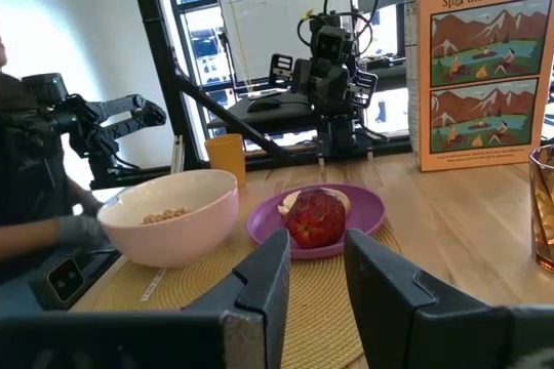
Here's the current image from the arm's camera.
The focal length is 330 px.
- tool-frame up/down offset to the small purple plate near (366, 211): 6 inches down
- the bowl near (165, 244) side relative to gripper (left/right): left
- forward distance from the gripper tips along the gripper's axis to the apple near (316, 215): 10 inches
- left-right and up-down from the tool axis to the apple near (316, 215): 1 inch right, 4 inches down
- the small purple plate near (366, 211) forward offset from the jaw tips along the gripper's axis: 13 inches
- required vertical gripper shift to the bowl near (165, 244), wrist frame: 5 inches down
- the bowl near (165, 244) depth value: 15 inches
